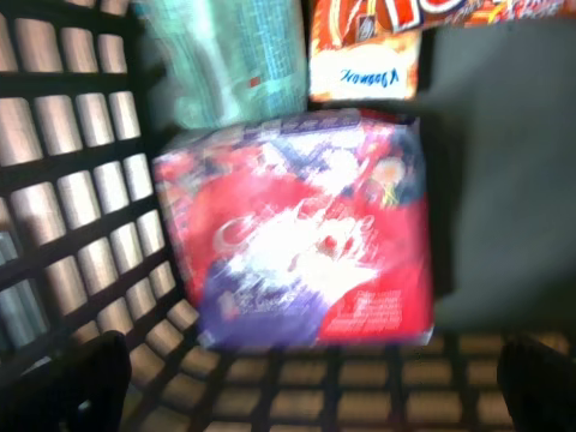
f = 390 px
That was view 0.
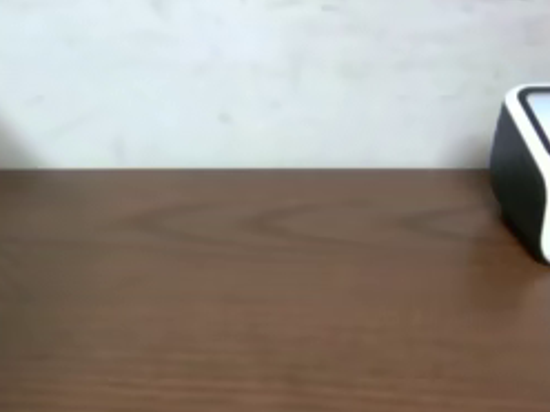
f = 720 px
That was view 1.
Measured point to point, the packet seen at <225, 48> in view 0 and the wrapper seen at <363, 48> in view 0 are 7 centimetres apart.
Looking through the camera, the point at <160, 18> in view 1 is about 56 centimetres away.
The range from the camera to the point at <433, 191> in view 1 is 60 centimetres.
